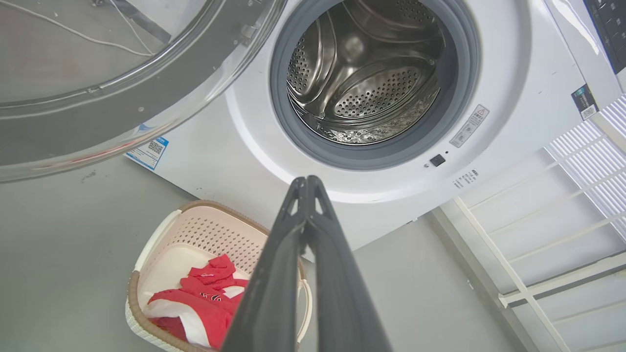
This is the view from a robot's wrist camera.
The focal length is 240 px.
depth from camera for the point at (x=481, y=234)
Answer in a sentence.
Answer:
Seen from the camera, the point at (x=481, y=234) lies at a depth of 174.6 cm.
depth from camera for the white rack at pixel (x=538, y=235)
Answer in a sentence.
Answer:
Seen from the camera, the white rack at pixel (x=538, y=235) lies at a depth of 152.1 cm.
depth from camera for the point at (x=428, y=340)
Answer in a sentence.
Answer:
Seen from the camera, the point at (x=428, y=340) lies at a depth of 92.3 cm.
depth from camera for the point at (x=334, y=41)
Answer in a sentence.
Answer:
Seen from the camera, the point at (x=334, y=41) lies at a depth of 70.4 cm.
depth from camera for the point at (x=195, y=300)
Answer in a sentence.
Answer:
Seen from the camera, the point at (x=195, y=300) lies at a depth of 36.7 cm.
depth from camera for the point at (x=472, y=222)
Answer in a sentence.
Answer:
Seen from the camera, the point at (x=472, y=222) lies at a depth of 178.9 cm.
